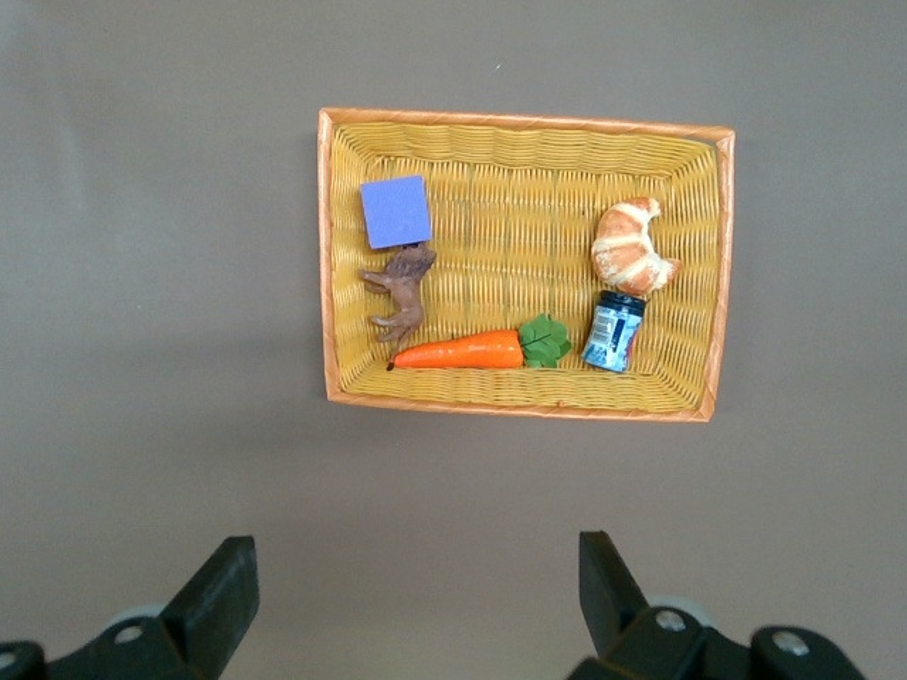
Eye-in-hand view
What's the actual width across the yellow basket?
Approx. 15.5 inches.

